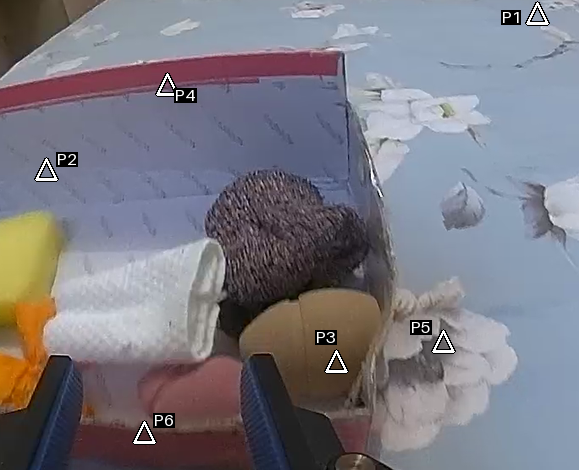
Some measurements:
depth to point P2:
29.4 cm
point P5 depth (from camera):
21.7 cm
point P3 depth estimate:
18.5 cm
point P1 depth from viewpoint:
58.6 cm
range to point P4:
25.0 cm
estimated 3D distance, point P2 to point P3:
21.7 cm
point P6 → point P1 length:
67.1 cm
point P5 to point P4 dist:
17.9 cm
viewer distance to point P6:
15.6 cm
